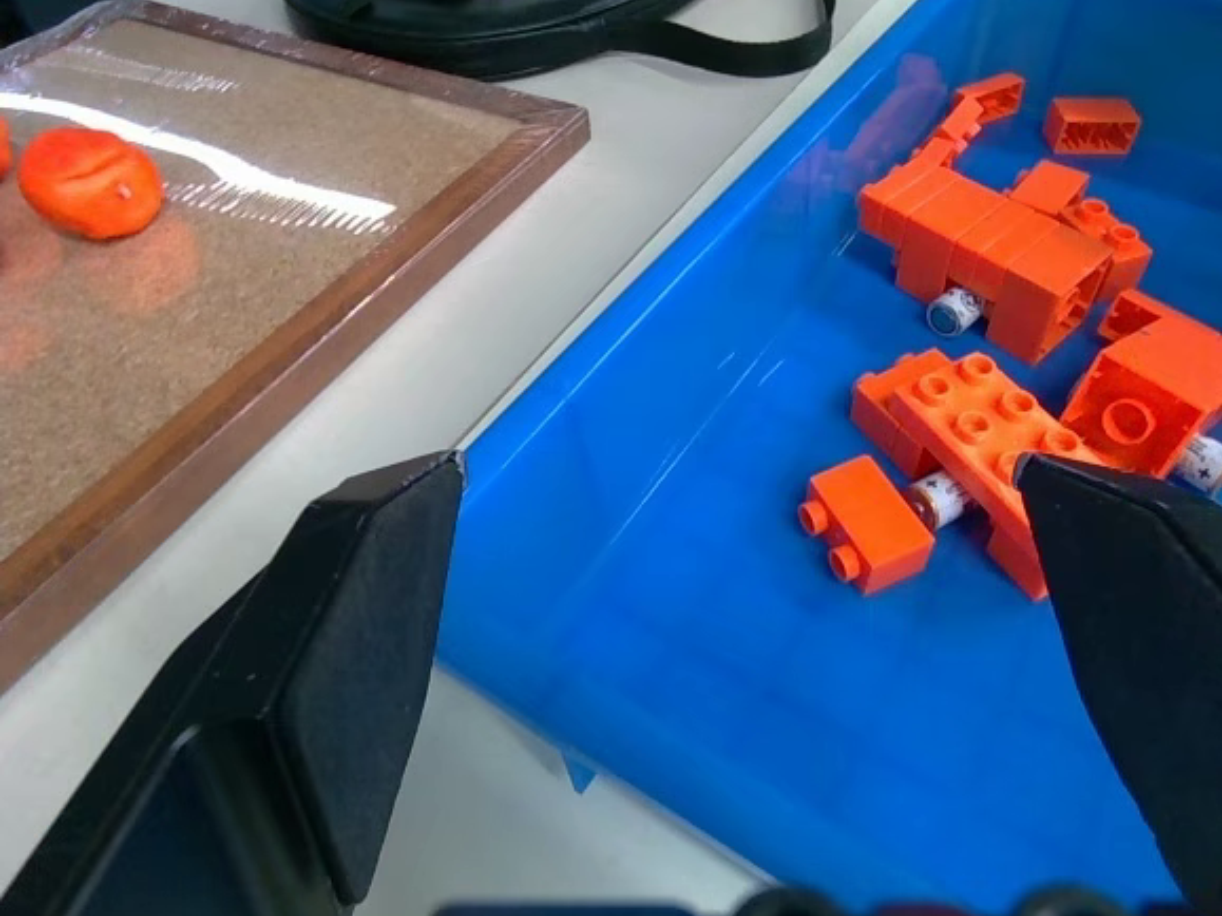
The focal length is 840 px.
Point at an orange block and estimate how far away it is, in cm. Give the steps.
Pixel: (879, 541)
Edge pixels: (827, 470), (900, 579)
Size in pixels = sqrt((900 - 827)**2 + (579 - 470)**2) = 131 px
True size ~ 3.1 cm
Distance from the camera = focal length * true size / size in pixels = 840 * 3.1 / 131 = 19.9 cm
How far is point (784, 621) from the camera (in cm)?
19.7
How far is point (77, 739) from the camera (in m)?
0.184
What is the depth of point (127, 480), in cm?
21.4
